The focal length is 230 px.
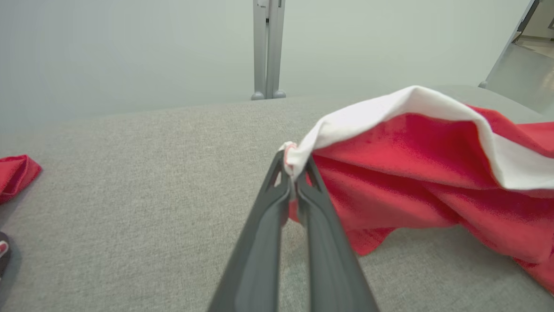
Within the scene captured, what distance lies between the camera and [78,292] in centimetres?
15.6

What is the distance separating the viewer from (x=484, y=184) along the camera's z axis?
125 millimetres

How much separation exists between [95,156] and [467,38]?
1091 mm

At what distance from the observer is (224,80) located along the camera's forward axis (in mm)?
627

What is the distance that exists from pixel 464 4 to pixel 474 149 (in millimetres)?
878

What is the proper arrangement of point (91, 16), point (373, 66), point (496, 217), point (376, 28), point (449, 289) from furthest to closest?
point (373, 66), point (376, 28), point (91, 16), point (449, 289), point (496, 217)

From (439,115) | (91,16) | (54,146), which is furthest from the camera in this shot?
(91,16)

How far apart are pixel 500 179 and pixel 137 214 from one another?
0.853 feet

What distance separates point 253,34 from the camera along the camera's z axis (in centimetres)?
57.1

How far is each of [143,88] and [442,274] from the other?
2.205 feet

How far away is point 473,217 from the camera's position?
0.457 feet

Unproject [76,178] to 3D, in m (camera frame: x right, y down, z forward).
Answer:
(-0.197, 0.022, 0.230)

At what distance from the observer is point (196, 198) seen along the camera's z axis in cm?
21.5

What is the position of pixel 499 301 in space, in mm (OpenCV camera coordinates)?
(169, 112, 164)

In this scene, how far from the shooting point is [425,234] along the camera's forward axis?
0.199m

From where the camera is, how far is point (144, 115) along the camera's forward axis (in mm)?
336

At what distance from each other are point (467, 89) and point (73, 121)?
2.505 ft

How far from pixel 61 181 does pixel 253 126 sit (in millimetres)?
209

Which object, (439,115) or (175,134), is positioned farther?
(175,134)

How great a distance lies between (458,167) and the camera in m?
0.125

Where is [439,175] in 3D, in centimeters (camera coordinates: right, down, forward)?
(9.0, 1.1, 12.3)

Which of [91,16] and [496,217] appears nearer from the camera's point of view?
[496,217]

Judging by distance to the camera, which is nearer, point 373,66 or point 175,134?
point 175,134
